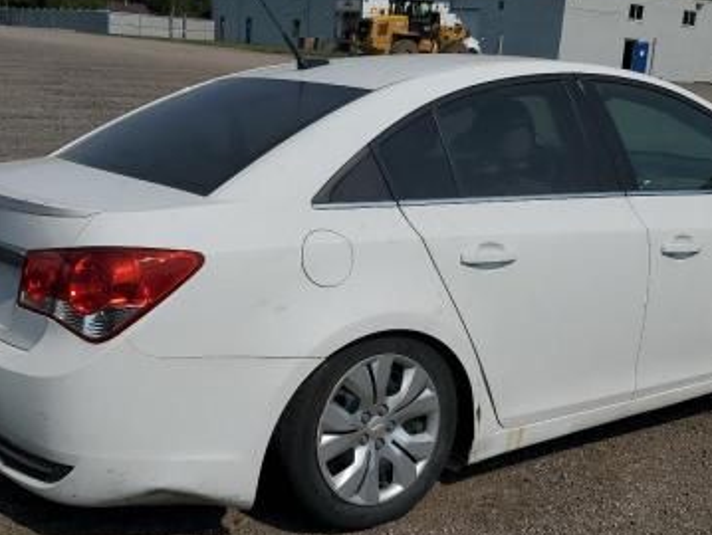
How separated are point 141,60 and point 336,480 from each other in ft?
123

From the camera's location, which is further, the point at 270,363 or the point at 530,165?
the point at 530,165

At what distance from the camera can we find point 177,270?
297cm

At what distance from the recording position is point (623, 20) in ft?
196

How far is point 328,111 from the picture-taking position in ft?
11.7

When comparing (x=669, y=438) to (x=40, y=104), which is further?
(x=40, y=104)

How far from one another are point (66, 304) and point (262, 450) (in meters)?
0.73

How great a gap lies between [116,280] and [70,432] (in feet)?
1.51

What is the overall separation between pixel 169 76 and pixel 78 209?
87.7ft

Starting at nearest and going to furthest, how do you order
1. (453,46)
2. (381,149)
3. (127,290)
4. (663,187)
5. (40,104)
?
(127,290), (381,149), (663,187), (40,104), (453,46)

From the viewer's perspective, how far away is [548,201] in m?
3.76

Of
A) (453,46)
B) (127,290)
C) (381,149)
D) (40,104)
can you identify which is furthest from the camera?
(453,46)

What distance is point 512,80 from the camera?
3881 mm

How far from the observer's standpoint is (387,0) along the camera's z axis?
49884 mm

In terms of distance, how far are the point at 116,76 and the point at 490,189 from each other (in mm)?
24968

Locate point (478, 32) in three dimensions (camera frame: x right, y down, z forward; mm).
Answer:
(7635, -14567, 64026)

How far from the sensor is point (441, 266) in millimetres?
3402

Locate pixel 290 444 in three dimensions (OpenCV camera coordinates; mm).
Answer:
(-203, 552, 3190)

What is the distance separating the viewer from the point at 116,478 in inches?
118

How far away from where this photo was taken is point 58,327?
300cm

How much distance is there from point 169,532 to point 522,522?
1.24 metres

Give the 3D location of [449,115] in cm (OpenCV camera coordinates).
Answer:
(33, -54, 367)

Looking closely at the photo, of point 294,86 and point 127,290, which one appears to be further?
point 294,86
